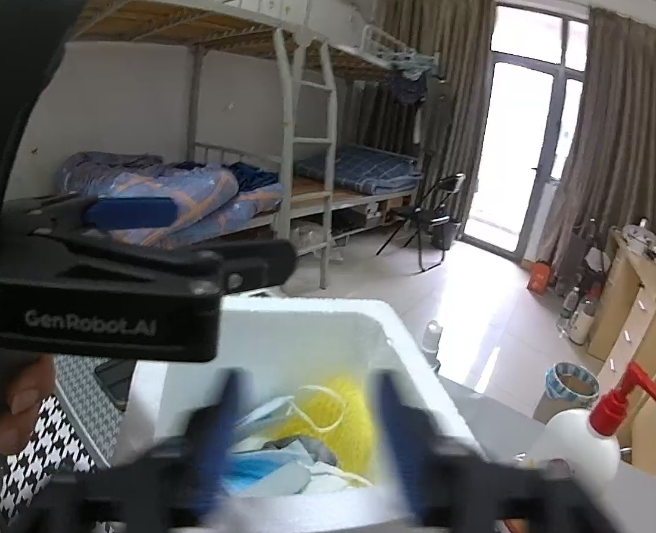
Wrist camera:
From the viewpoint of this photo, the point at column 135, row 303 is 0.3 feet away.
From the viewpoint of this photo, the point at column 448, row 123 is 10.7 feet away.
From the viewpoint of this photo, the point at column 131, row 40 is 5.5 feet away.
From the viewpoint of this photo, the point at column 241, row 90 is 8.7 feet away.
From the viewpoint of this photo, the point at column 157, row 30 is 4.9 feet away.
